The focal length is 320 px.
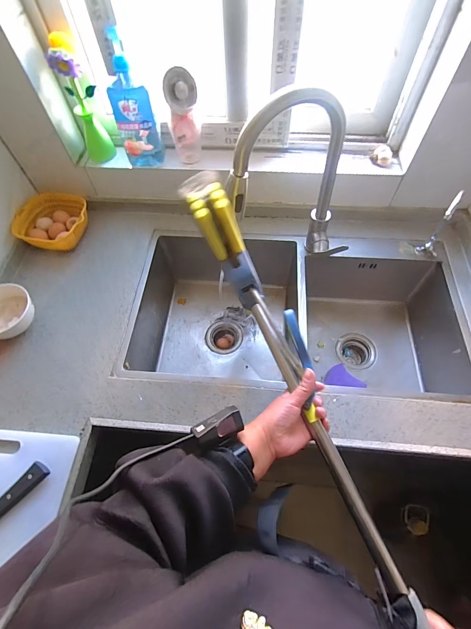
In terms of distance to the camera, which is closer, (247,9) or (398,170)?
(247,9)

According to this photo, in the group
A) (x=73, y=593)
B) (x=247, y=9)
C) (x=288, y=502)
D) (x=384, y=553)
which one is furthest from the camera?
(x=288, y=502)

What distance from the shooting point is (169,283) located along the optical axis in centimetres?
96.2

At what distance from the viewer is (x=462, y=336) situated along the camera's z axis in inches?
27.13

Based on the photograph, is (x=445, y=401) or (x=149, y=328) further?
(x=149, y=328)

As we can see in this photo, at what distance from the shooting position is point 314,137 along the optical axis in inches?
31.16

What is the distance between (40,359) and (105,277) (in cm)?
23.8

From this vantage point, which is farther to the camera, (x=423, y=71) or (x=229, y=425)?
(x=423, y=71)

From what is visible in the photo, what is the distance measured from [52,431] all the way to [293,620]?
1.876 feet

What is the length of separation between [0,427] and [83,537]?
47.0 cm

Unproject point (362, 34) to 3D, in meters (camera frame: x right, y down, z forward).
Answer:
(0.266, -0.588, 0.664)

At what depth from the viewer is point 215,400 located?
630 millimetres

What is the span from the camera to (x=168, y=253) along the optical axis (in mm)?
914

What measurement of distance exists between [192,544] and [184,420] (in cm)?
28.4

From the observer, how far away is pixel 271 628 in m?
0.186

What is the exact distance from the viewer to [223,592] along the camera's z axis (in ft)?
0.612

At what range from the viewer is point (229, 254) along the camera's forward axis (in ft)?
1.839

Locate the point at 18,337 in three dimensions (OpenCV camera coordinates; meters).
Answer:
(-0.483, 0.051, 0.704)

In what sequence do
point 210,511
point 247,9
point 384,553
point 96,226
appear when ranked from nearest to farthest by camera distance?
point 210,511 → point 384,553 → point 247,9 → point 96,226

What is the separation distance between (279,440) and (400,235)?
63.6cm

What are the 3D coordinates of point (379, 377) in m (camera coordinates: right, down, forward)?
(0.383, 0.168, 0.840)

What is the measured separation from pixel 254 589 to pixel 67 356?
62.3cm

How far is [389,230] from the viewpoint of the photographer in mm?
809
